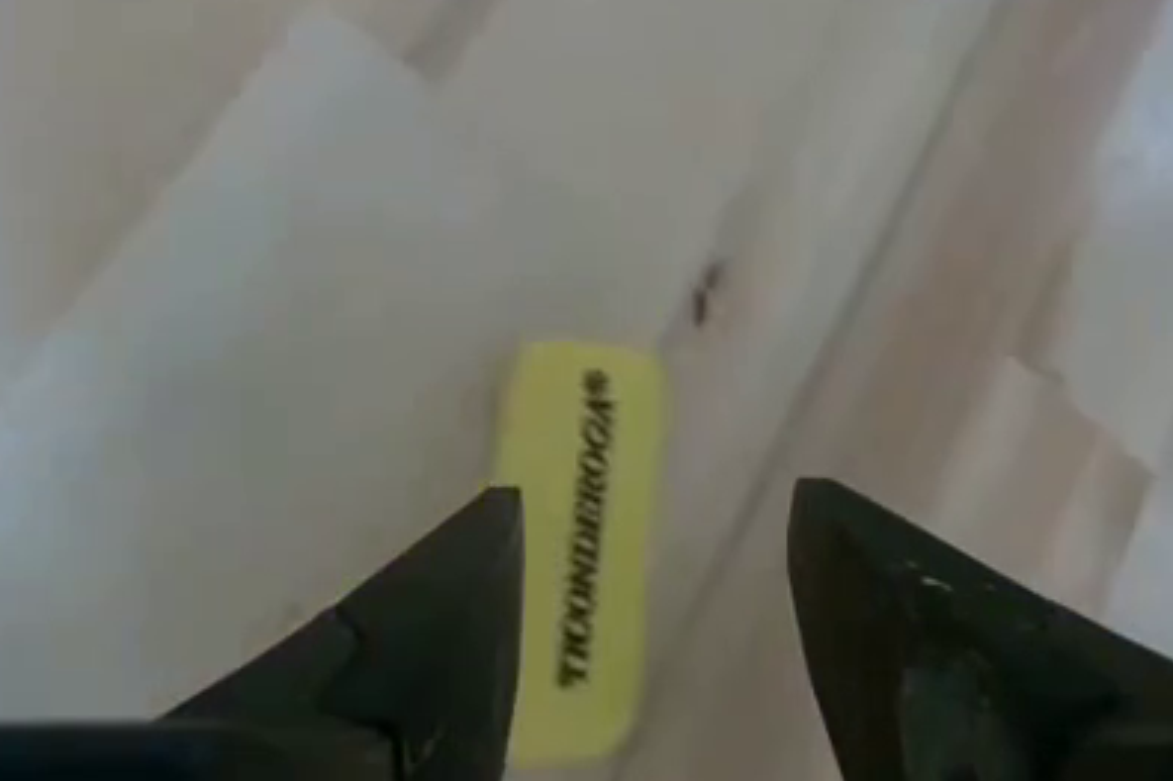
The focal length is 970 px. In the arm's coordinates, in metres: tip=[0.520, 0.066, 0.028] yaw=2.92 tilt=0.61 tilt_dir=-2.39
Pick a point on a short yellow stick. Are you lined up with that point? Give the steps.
Short yellow stick: at (574, 550)
Spot straight below the gripper: (576, 519)
Offset right in the picture ≈ -0.001 m
Offset up in the picture ≈ -0.005 m
Picture right, in the arm's axes = (cos(yaw), sin(yaw)) = (cos(2.92), sin(2.92)) = (-0.976, 0.220)
Picture up, in the arm's axes = (-sin(yaw), cos(yaw)) = (-0.220, -0.976)
Move = offset right · picture right + offset up · picture up = -0.001 · (-0.976, 0.220) + (-0.005) · (-0.220, -0.976) = (0.002, 0.005) m
Goal = tip + move = (0.520, 0.066) + (0.002, 0.005) = (0.522, 0.071) m
Length of the move = √(0.002² + 0.005²) = 0.005 m
Lined up (within 0.02 m)? 0.005 < 0.02, so yes
